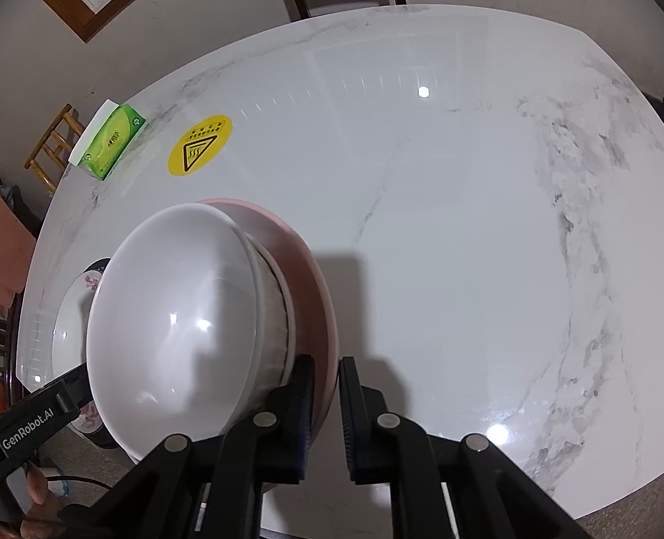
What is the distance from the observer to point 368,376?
0.172m

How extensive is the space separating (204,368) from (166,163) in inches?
11.60

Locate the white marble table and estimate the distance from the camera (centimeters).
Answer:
(470, 243), 18.4 centimeters

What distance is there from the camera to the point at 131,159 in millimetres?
356

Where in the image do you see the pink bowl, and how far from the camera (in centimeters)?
(300, 262), 12.8 centimeters

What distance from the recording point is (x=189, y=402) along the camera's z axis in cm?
13.0

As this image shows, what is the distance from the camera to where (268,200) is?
23.9cm

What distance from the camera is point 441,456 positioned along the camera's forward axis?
62mm

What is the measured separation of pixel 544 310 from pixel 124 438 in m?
0.250

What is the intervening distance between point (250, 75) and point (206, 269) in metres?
0.346

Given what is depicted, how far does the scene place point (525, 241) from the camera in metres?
0.173

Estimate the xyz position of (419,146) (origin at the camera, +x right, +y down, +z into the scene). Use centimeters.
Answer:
(7.4, -10.4, 22.1)

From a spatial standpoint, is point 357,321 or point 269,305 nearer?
point 269,305

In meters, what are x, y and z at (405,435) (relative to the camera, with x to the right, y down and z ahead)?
(0.020, 0.044, 0.067)

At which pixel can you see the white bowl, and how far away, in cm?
(178, 318), 14.7 cm

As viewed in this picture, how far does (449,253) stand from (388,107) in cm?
16.2

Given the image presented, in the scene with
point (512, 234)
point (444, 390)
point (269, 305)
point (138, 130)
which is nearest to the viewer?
point (269, 305)

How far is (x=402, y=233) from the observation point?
0.653ft

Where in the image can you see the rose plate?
(70, 309)

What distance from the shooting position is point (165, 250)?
134 millimetres

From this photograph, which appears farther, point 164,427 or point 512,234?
point 512,234
